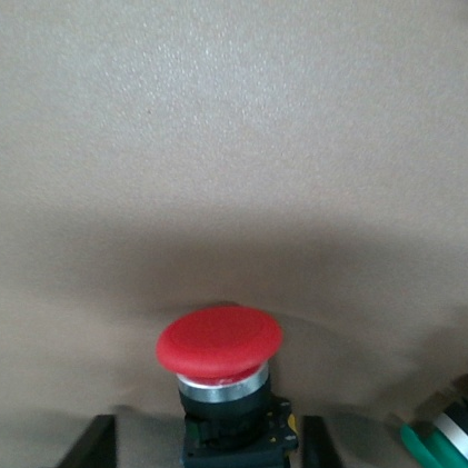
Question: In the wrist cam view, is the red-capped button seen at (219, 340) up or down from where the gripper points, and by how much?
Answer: 0.044 m up.

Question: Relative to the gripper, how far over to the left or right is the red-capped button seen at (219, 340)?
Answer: 0.005 m right.

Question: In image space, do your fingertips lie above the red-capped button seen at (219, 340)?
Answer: No.

